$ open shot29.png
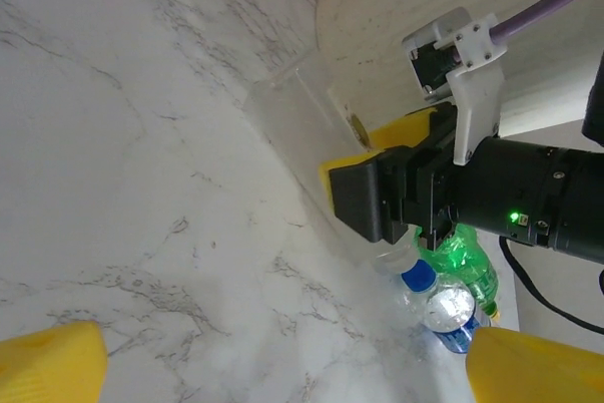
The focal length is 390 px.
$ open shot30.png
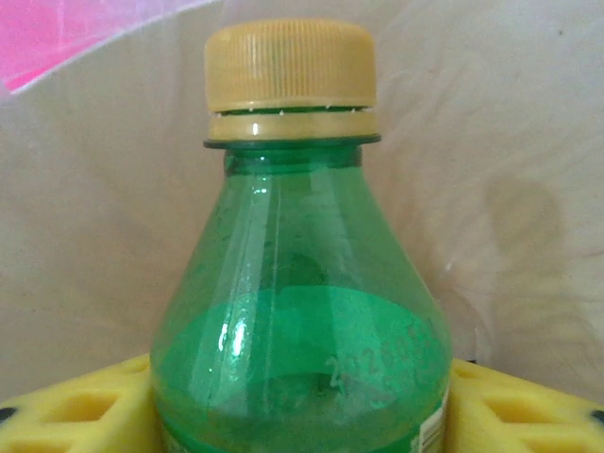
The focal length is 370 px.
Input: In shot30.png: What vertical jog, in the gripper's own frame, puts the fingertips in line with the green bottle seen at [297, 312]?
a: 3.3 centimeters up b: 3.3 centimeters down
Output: a: 3.3 centimeters up
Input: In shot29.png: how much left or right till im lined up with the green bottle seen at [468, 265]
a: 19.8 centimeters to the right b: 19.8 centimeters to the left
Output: a: 19.8 centimeters to the right
